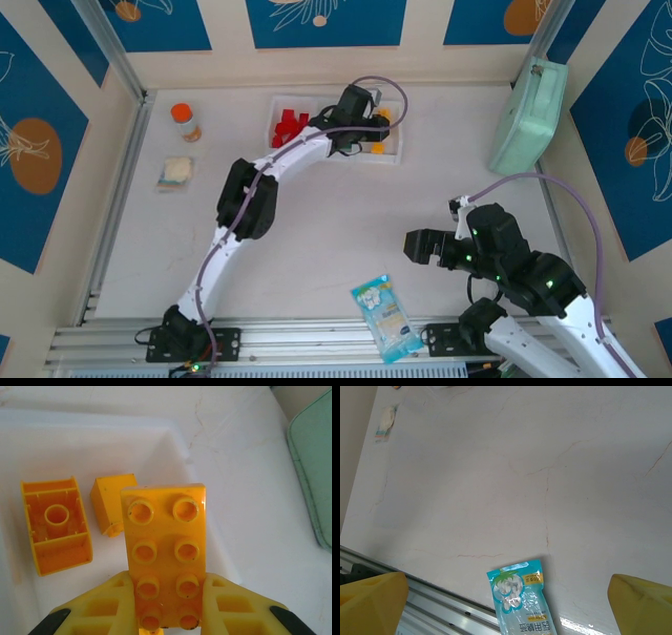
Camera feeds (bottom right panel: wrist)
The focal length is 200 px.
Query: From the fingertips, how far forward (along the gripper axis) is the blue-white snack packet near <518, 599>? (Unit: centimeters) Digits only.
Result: 12.6
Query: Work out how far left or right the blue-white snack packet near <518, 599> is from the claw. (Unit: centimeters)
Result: 1.7 to the right
